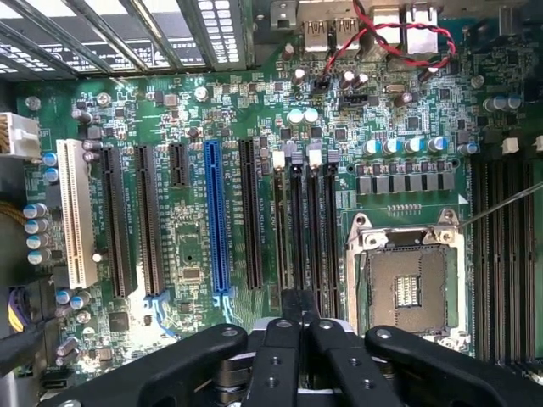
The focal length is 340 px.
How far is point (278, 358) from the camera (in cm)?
8.9
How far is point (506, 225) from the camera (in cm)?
21.1
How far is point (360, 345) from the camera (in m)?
0.10
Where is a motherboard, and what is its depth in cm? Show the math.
Pixel: (200, 194)
Endpoints: (28, 213), (521, 188)
Apparent span = √((521 - 28)² + (213 - 188)²) = 494 px
Real span ≈ 30.2 cm
Depth = focal length × real span / apparent span = 340 × 30.2 / 494 = 20.8 cm
